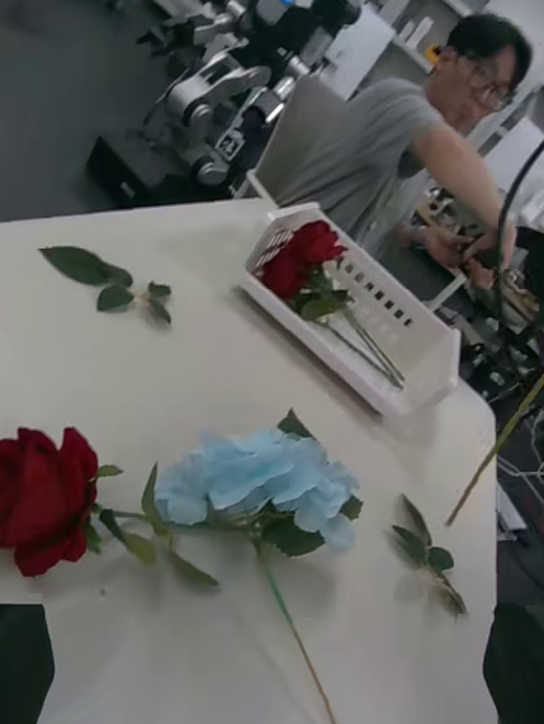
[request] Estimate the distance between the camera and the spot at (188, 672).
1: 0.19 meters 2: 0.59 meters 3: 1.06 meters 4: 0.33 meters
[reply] 4
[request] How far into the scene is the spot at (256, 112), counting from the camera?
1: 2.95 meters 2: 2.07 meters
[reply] 2
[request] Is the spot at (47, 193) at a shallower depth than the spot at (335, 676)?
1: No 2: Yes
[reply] 1
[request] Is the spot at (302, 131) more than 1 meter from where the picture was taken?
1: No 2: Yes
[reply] 2
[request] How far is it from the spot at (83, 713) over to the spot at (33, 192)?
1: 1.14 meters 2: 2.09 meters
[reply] 2
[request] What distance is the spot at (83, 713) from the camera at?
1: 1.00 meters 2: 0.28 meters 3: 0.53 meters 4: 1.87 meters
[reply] 2
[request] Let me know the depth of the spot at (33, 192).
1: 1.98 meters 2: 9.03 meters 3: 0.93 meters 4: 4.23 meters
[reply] 1
